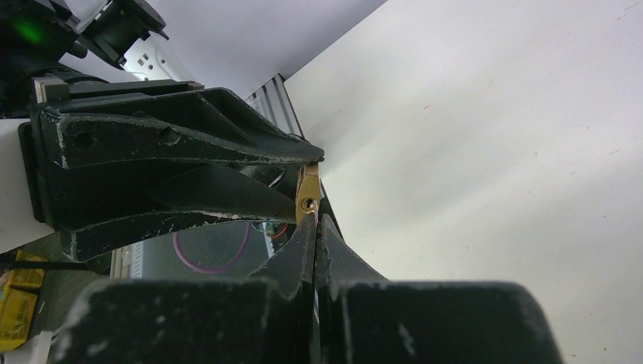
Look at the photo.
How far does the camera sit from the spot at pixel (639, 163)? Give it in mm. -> Its depth is about 334 mm.
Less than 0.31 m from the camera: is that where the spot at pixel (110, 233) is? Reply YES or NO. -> YES
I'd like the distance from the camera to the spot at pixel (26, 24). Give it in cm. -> Approximately 20.4 cm.
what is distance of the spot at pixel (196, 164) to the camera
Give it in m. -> Maybe 0.199 m.
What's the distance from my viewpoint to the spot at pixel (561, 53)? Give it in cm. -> The camera is 42.1 cm from the spot at pixel (561, 53).
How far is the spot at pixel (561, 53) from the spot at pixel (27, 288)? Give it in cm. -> I get 359.1 cm.
